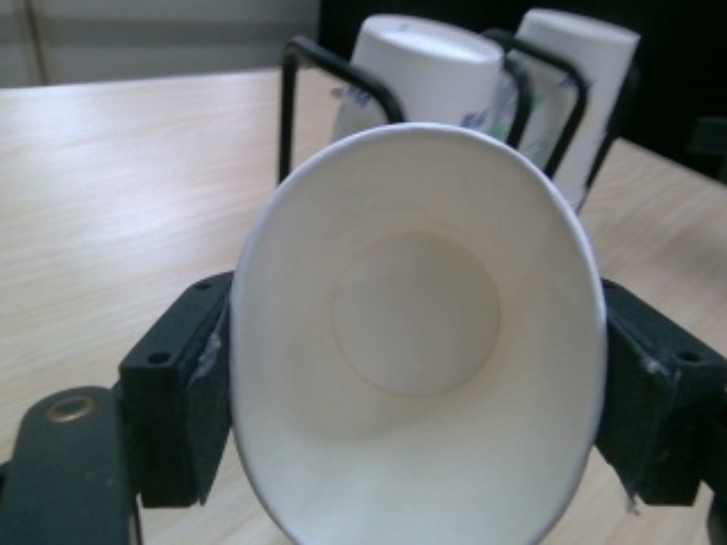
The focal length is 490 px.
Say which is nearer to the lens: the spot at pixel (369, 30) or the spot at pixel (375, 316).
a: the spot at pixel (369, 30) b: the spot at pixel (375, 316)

b

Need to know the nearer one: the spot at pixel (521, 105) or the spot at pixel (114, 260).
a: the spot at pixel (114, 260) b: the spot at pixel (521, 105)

b

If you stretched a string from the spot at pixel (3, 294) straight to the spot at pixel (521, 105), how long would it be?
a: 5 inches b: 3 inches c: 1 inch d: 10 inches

d

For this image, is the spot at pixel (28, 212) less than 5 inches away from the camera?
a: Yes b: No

b

